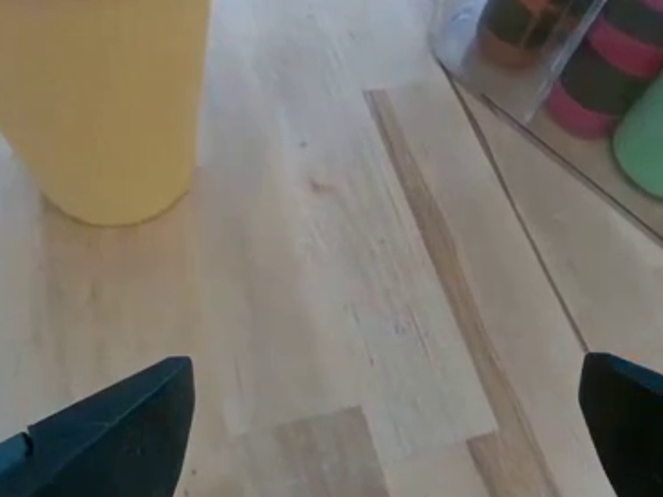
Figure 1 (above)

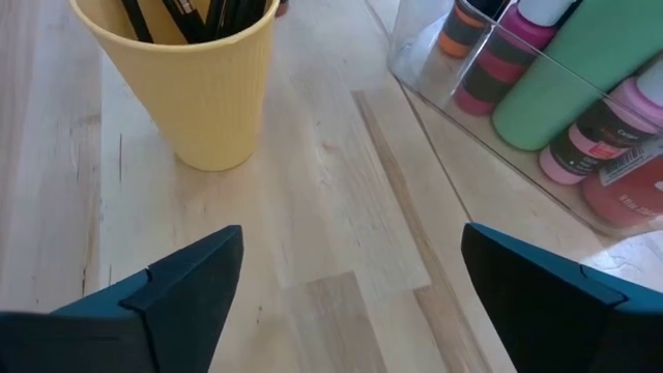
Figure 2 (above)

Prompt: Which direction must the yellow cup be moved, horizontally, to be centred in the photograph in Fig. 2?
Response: right

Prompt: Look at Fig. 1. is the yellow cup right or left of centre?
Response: left

